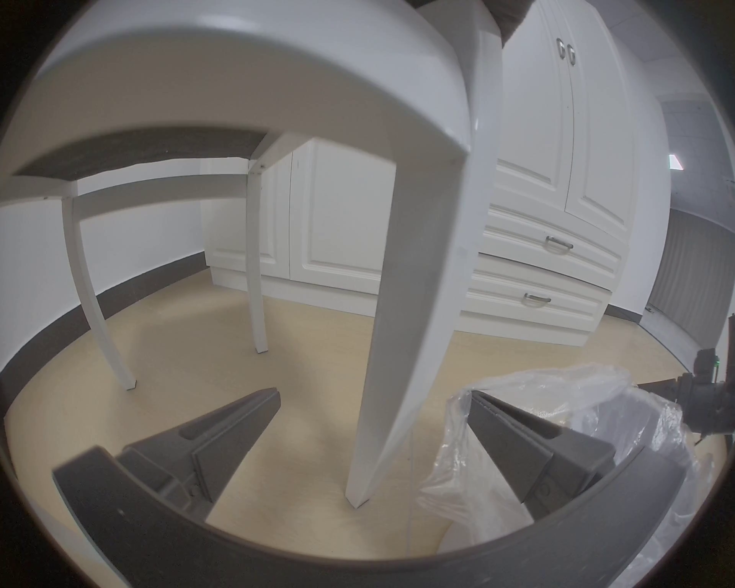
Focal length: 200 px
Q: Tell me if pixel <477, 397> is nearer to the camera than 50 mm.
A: No.
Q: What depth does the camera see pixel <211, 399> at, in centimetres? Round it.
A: 29 cm from the camera.
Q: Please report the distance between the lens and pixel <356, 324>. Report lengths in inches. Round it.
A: The depth is 24 in.
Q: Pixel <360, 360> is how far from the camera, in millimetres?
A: I'd estimate 459 mm.
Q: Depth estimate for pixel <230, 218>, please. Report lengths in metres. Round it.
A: About 0.56 m.
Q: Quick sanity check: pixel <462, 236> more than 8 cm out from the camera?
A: No.
